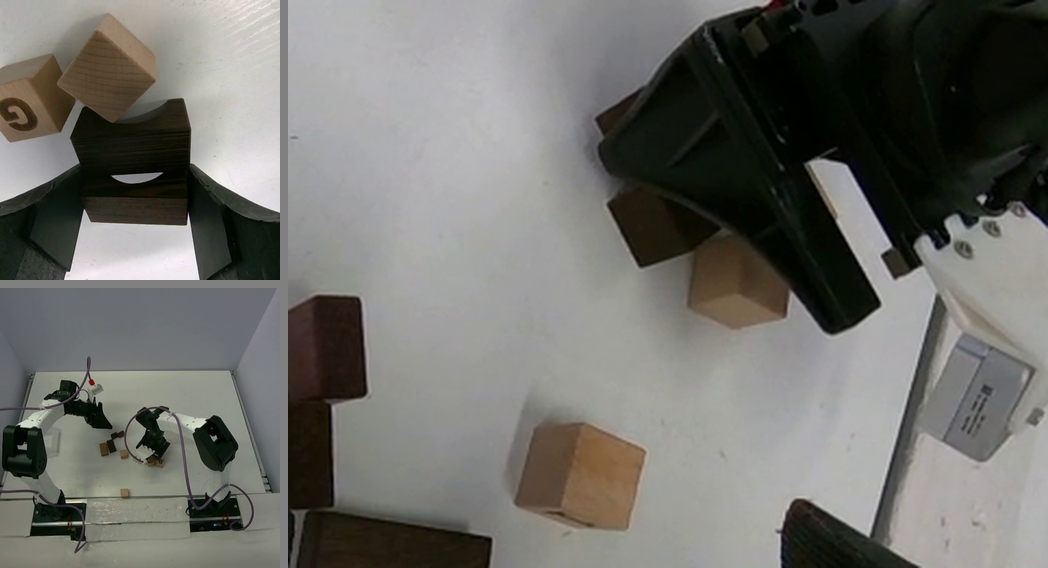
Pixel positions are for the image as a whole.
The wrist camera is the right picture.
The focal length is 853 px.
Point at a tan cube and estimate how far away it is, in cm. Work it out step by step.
Pixel: (580, 476)
Opposite edges: (524, 461), (635, 487)
Size in the image = sqrt((635 - 524)**2 + (487 - 461)**2) = 114 px
Physical size ~ 4.1 cm
Depth = focal length * physical size / size in the image = 853 * 4.1 / 114 = 30.7 cm
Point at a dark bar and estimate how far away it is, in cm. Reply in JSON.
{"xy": [391, 566], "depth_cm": 25.7}
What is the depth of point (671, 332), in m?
0.35
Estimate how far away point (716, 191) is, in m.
0.29
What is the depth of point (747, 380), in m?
0.38
